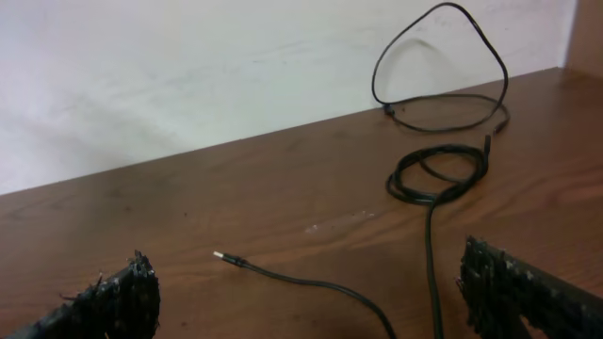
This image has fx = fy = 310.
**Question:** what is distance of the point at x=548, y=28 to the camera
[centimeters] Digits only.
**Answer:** 56.6

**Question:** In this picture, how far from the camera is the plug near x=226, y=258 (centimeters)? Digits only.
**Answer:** 34.3

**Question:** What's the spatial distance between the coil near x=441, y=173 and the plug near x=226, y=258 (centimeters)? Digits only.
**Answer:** 28.4

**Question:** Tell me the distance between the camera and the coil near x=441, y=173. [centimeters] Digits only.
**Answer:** 39.1

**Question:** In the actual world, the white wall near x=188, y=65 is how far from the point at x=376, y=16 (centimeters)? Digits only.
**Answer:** 34.5

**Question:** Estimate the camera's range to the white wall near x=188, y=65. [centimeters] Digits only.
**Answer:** 55.1

